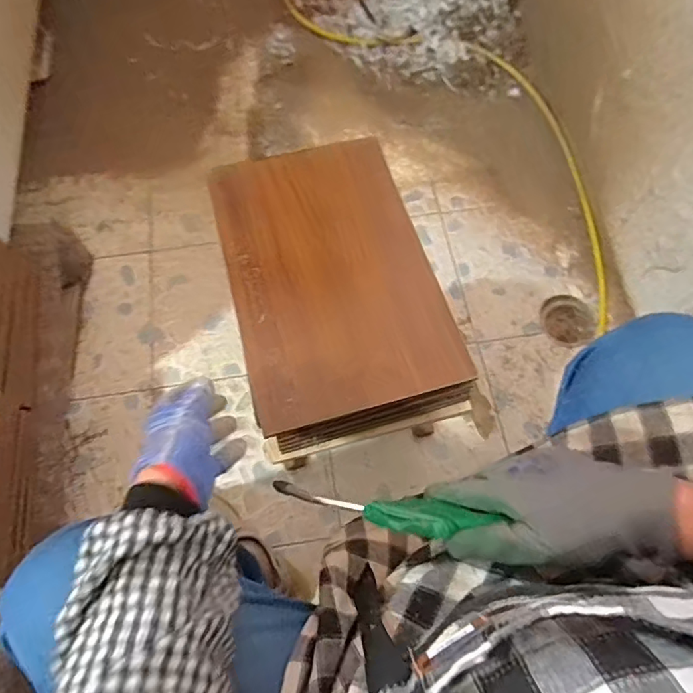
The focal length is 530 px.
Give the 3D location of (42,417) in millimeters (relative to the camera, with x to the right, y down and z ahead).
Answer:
(-485, 113, 849)

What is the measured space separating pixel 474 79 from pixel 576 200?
38.4 centimetres

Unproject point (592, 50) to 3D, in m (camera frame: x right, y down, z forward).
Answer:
(0.503, -0.604, 1.090)

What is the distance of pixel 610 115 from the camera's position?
1040 millimetres

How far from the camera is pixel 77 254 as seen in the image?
104.9 cm

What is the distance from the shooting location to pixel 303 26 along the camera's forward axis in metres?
1.412

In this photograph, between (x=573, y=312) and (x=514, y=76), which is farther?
(x=514, y=76)

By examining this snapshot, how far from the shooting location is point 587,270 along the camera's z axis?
109.6 cm

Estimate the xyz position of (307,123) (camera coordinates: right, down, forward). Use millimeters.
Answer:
(-93, -535, 1278)

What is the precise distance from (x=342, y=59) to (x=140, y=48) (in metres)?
0.529

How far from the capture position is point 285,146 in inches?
49.19

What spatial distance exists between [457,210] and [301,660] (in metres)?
0.961

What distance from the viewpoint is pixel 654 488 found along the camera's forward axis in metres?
0.354

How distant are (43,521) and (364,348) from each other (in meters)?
0.554

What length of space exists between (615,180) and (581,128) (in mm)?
182

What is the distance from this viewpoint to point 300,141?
125.4cm

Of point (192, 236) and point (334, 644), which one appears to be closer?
point (334, 644)

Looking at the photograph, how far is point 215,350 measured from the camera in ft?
3.355

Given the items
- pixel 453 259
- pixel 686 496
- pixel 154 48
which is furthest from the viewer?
pixel 154 48

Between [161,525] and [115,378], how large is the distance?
2.402 feet

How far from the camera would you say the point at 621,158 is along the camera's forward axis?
1014 mm

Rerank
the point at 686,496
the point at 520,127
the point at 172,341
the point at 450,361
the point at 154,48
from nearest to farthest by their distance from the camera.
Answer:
the point at 686,496, the point at 450,361, the point at 172,341, the point at 520,127, the point at 154,48
